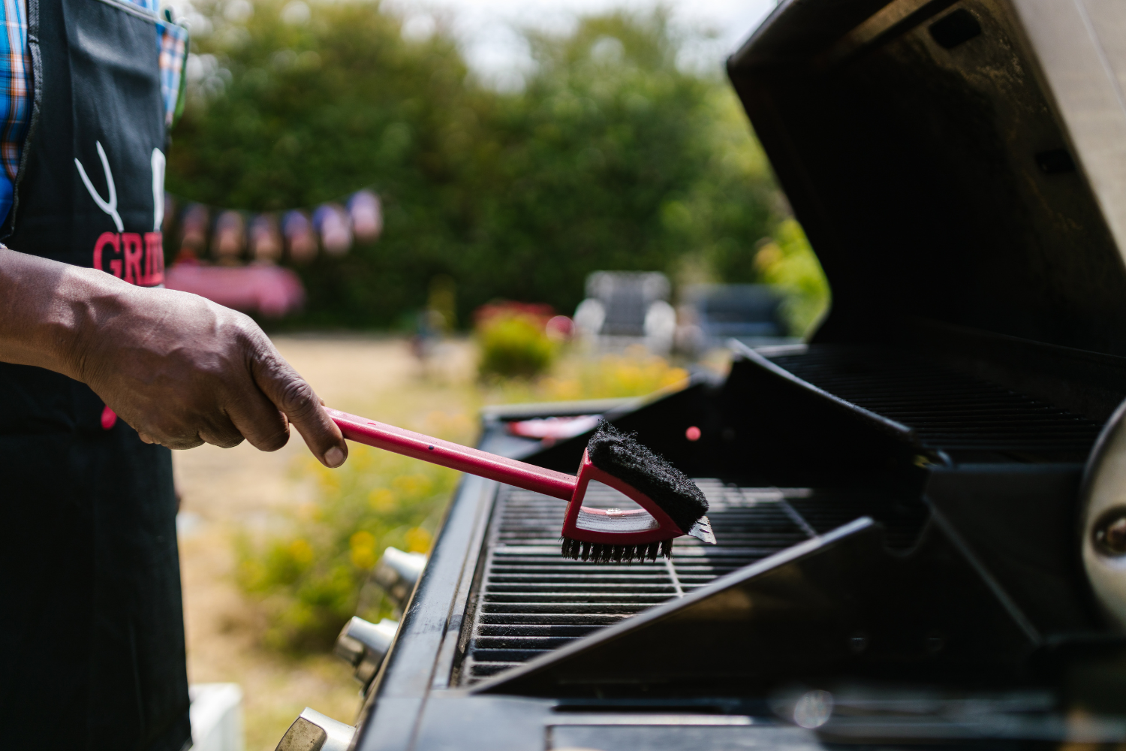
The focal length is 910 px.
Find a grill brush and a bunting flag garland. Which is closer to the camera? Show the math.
Grill brush: at (598, 464), depth ≈ 70.2 cm
Bunting flag garland: at (259, 249), depth ≈ 388.0 cm
Comparison: 70.2 < 388.0
Answer: grill brush
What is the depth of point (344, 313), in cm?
425.2
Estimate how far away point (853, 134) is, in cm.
88.7
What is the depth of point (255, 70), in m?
4.024
